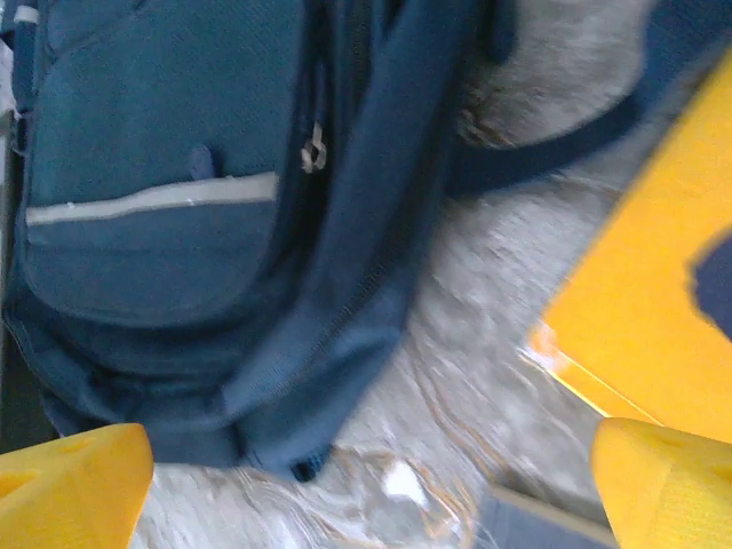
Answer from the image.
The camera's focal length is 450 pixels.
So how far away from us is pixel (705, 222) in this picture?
From where the picture was taken, pixel (705, 222) is about 13.0 centimeters away.
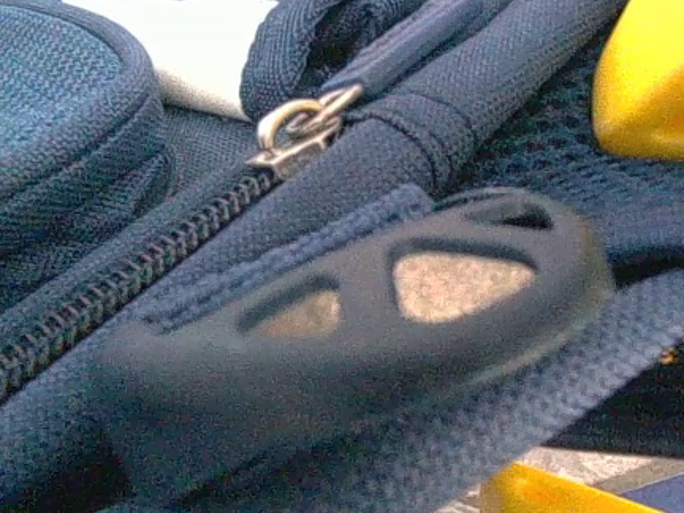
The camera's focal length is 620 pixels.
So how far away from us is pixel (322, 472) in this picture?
From where the picture was taken, pixel (322, 472) is about 5.2 centimeters away.
